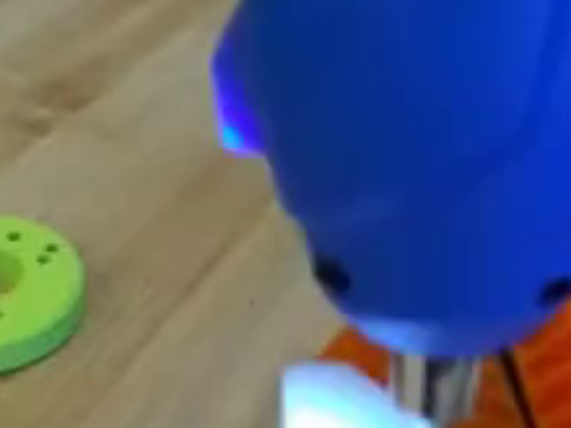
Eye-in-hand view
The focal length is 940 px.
Which sits further from the lens, pixel 60,343 or pixel 214,234?
=> Pixel 214,234 is more distant.
Need depth of pixel 45,40 from the camera. I need it in inches. Round it.
=> Maybe 25 inches.
please estimate depth for pixel 424,16
I need it in inches. Round it.
=> Looks like 4 inches.
I want the depth gap: how far behind pixel 452,177 is pixel 55,133, in inches? Round it.
=> Looks like 16 inches.
Where along the depth axis is pixel 432,405, counting from the camera, in inches? Round it.
=> Estimated at 5 inches.
Using depth, how far is pixel 452,177 from pixel 214,234, in inches? Round it.
=> Best guess: 14 inches.
